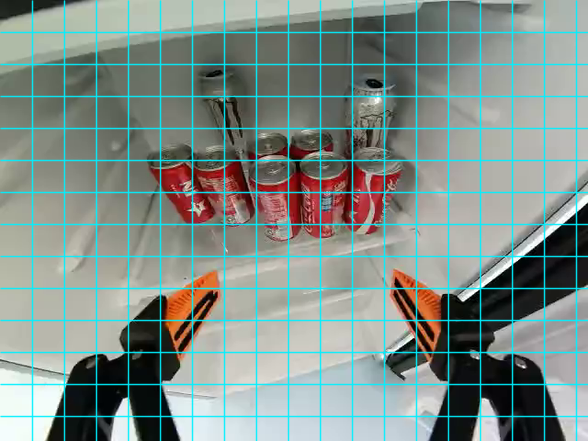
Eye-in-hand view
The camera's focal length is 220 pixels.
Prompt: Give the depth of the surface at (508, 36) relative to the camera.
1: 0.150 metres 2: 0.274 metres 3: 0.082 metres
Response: 1

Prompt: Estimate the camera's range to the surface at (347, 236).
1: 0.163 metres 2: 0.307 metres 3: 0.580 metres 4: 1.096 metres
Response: 2

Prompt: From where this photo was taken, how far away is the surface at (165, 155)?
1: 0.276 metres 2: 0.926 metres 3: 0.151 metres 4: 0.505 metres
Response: 1

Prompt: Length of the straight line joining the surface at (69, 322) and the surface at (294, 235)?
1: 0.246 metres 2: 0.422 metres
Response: 1

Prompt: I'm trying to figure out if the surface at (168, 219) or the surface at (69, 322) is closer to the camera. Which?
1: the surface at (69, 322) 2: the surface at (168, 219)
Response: 1

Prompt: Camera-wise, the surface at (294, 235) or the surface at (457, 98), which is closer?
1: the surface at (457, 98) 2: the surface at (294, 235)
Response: 1

